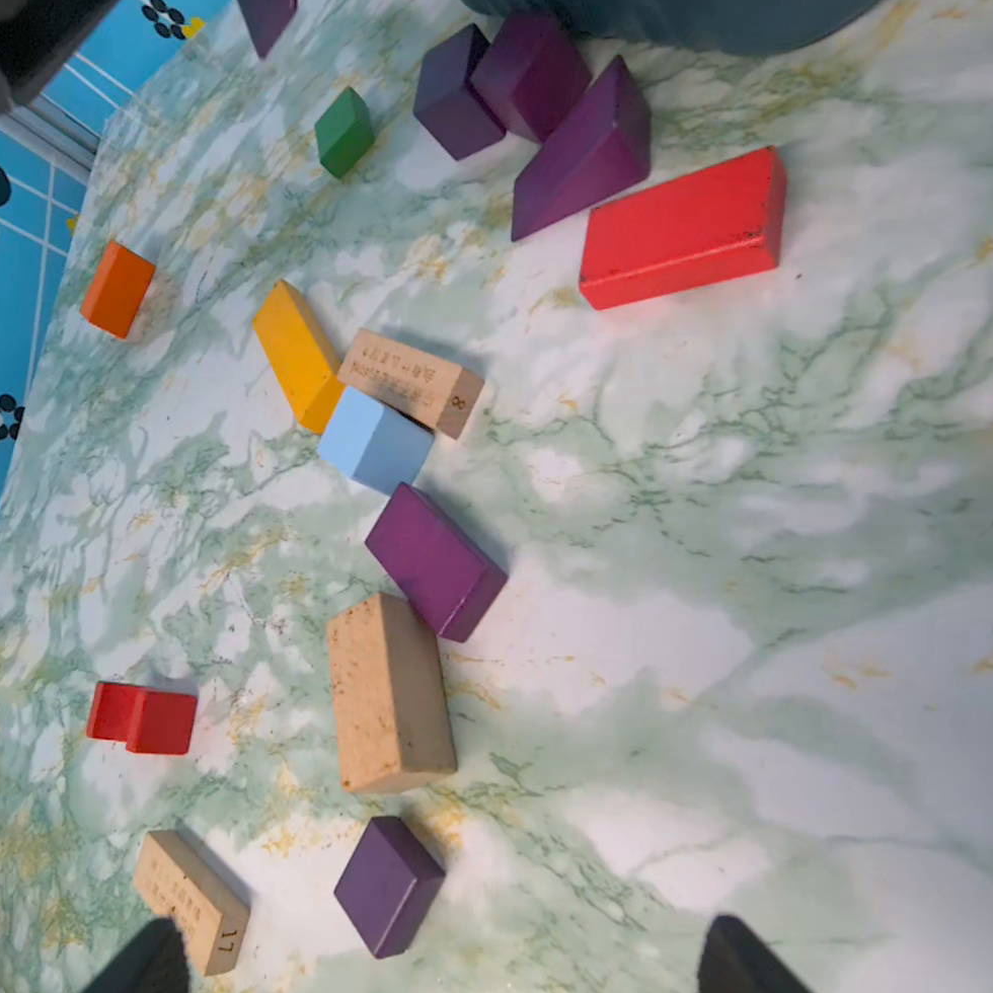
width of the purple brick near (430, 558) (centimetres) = 3.0
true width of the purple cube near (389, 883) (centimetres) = 3.0
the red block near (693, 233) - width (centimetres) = 3.3
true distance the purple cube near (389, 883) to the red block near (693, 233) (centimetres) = 21.2
